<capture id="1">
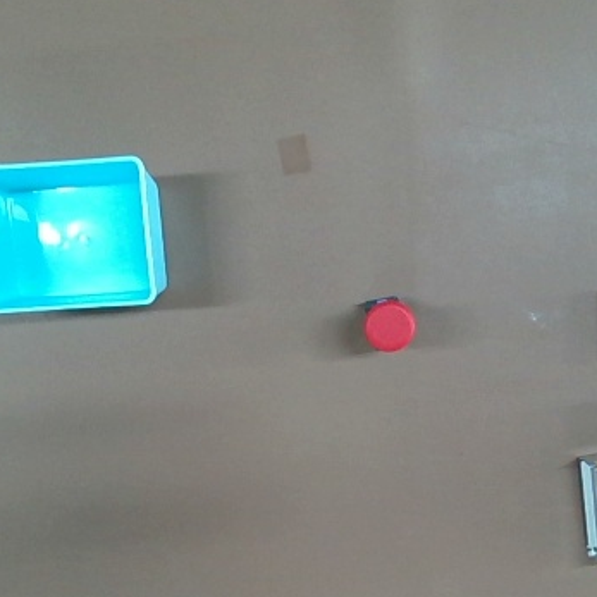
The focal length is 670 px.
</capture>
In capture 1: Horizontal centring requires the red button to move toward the left.
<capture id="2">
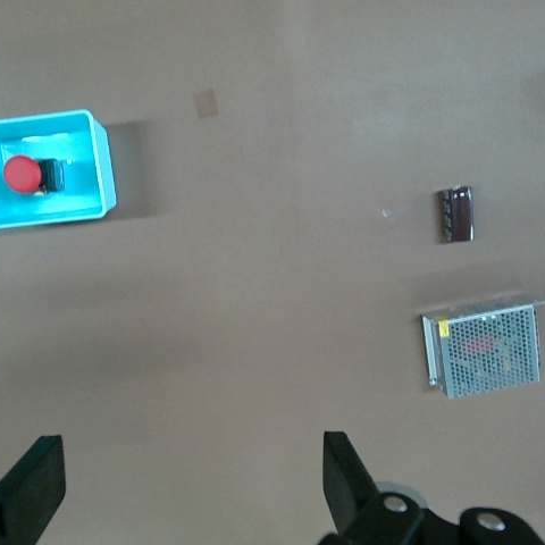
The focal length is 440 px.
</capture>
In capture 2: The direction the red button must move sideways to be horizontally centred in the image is right.
